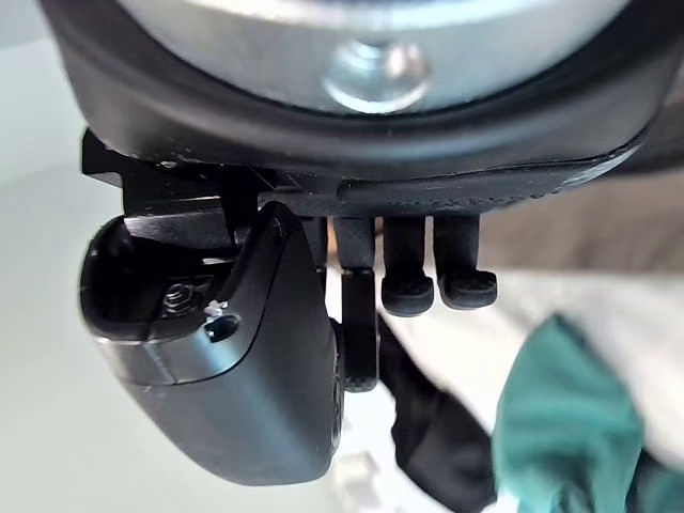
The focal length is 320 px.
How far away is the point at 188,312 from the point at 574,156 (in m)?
0.070

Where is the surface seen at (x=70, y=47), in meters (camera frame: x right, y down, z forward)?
(-0.036, -0.028, 0.041)

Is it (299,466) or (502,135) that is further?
(299,466)

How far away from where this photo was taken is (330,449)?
0.297 feet

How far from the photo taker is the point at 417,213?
0.104 m

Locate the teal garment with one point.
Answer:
[568, 417]

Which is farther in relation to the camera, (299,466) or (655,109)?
(299,466)

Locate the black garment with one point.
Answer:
(438, 448)

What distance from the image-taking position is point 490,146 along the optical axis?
48mm

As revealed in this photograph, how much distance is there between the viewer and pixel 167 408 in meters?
0.057

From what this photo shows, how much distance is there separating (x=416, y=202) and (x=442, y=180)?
0.047 ft

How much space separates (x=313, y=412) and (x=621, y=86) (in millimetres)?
82

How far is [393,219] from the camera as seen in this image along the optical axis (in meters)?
0.127

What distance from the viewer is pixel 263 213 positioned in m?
0.065

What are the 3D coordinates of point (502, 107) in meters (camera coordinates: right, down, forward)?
(0.022, -0.022, 0.046)

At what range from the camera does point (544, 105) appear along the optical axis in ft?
0.149

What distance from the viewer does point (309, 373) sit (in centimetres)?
7.2

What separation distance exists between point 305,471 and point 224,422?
0.033m

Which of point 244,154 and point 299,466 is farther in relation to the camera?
point 299,466
